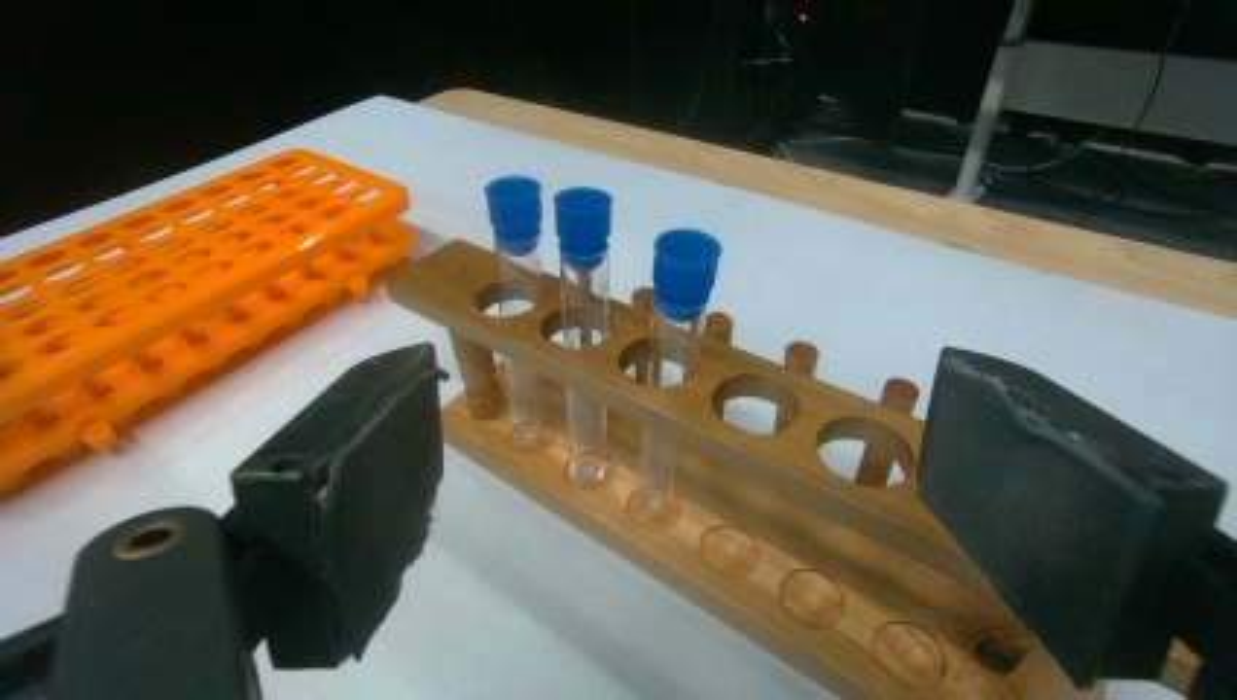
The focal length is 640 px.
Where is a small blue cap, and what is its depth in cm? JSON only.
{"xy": [512, 193], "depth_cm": 18.2}
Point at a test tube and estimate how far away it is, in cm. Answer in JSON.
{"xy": [689, 249], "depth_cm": 15.3}
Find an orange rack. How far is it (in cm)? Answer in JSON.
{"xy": [138, 301], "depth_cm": 29.0}
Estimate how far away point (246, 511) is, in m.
0.063
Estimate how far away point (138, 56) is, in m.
0.951
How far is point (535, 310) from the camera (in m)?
0.204
